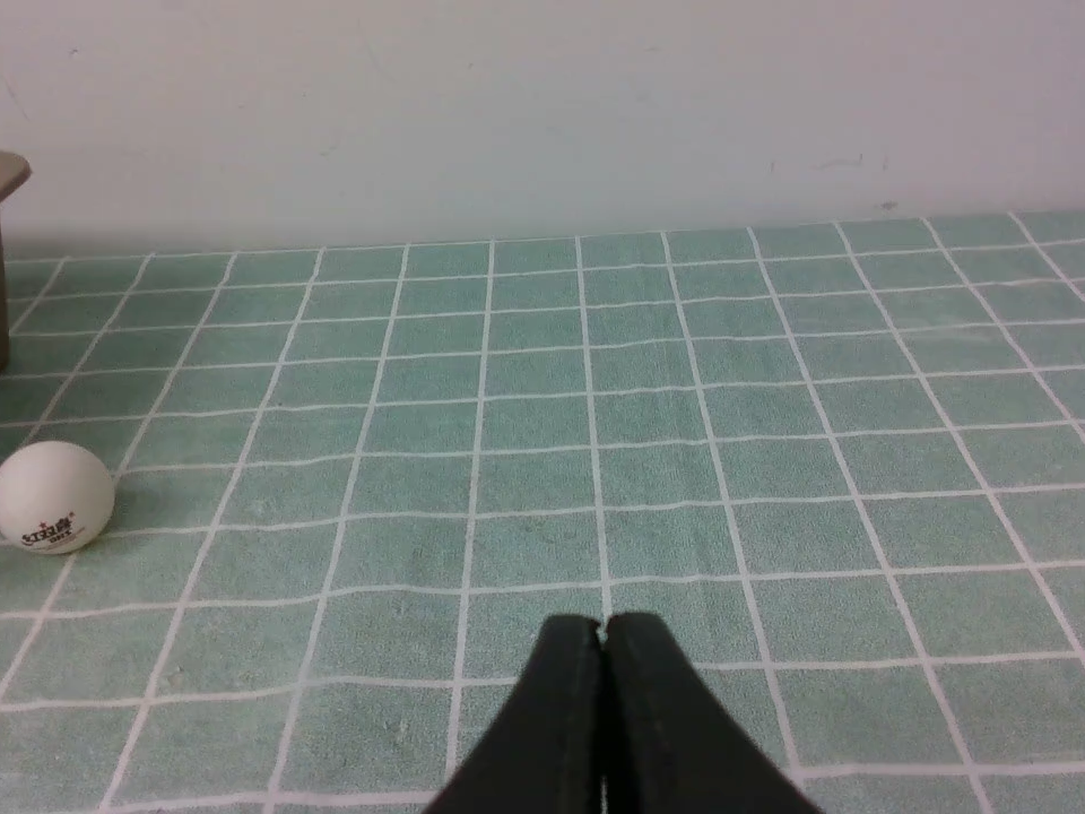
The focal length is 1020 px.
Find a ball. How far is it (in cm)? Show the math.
Position in the image: (52, 498)
Edges: (40, 553), (63, 441)
Size in pixels = √((63 − 40)² + (553 − 441)²) = 114 px
Physical size ≈ 3.9 cm
Depth = focal length × physical size / size in pixels = 1020 × 3.9 / 114 = 34.9 cm
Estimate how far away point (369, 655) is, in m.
0.321
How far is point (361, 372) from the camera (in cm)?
46.0
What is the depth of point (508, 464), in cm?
39.9
